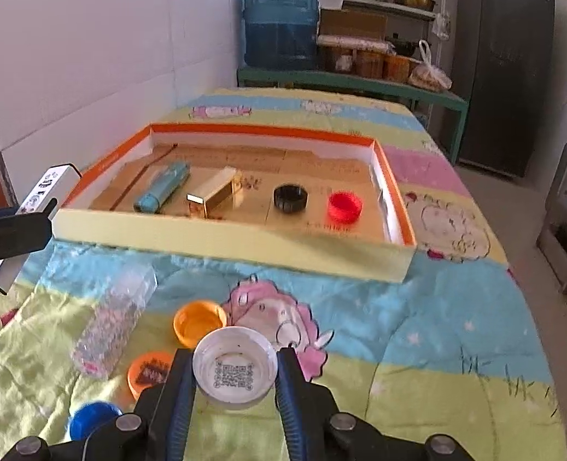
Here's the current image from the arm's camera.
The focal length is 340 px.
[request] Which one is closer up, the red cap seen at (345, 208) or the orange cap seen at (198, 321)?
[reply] orange cap
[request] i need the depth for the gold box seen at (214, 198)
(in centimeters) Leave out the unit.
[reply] 29.0
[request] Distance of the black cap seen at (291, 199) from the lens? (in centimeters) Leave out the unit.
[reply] 29.6
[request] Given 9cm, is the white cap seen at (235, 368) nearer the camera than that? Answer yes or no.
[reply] No.
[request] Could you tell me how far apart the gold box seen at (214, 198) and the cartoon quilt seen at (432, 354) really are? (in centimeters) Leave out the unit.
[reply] 21.4
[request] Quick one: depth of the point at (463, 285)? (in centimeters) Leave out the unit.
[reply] 24.2
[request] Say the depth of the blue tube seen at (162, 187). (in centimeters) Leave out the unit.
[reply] 30.4
